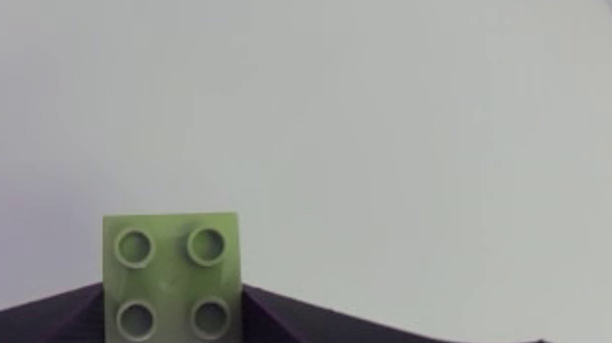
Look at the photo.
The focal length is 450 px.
### How far off is the surface at (462,334) from whoever took this picture in cm?
24.8

### What's the camera's distance to the surface at (36,62) in cm?
21.8

### Depth of the surface at (188,237) from the viewer in cm?
9.8

